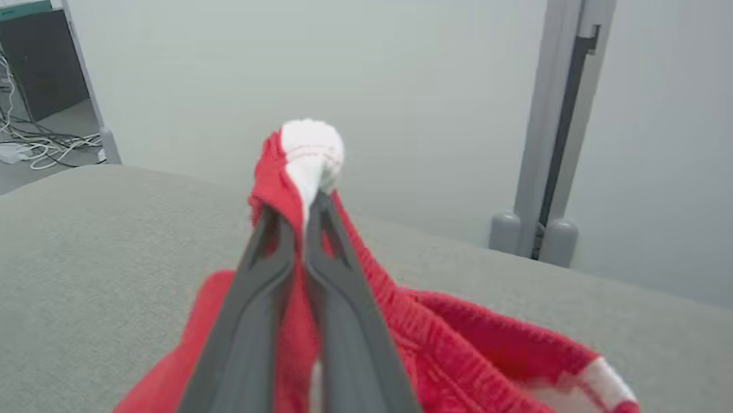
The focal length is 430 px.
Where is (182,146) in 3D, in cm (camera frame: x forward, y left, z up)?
(90.1, 41.1, 13.4)

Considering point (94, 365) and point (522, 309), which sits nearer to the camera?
point (94, 365)

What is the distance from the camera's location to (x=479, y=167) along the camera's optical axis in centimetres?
63.2

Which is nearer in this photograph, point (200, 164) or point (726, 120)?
point (726, 120)

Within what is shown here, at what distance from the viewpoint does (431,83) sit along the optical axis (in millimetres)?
603

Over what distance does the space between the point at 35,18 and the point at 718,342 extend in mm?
2201

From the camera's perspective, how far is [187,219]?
414 millimetres

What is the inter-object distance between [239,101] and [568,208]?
568 mm

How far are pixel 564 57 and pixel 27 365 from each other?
60.4 centimetres

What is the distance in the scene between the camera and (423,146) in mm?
653

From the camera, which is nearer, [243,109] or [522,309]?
[522,309]

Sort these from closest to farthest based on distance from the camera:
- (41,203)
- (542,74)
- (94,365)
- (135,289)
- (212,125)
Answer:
(94,365) < (135,289) < (41,203) < (542,74) < (212,125)

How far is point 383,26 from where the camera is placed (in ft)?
1.935

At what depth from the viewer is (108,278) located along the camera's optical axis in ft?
1.059

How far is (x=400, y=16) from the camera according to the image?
574mm

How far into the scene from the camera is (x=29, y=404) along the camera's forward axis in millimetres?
225

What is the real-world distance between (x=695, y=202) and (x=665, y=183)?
0.129 feet

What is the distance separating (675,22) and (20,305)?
2.224 ft

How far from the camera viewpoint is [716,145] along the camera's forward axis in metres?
0.518

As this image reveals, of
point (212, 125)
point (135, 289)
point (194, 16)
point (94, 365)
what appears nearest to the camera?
point (94, 365)

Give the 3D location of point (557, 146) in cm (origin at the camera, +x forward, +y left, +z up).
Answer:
(59.1, -24.8, 8.0)

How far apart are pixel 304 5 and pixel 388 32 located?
5.58 inches

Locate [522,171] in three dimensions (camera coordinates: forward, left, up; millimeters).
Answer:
(614, -211, 49)
